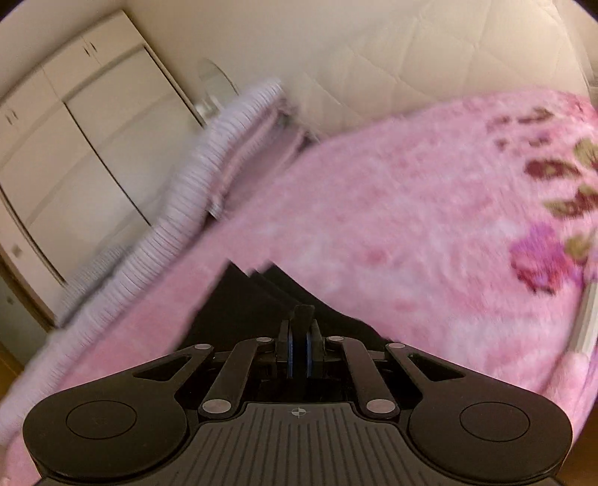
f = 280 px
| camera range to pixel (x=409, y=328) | 176 millimetres |
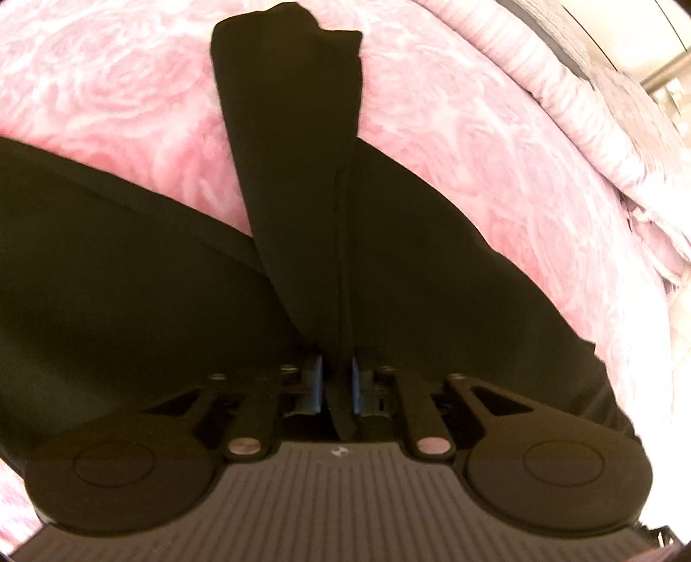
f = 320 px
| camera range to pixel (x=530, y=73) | 429 millimetres |
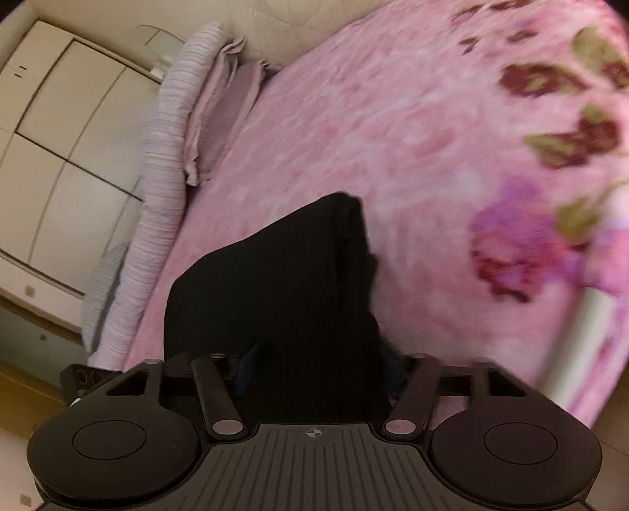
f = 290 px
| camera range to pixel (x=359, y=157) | 169 millimetres |
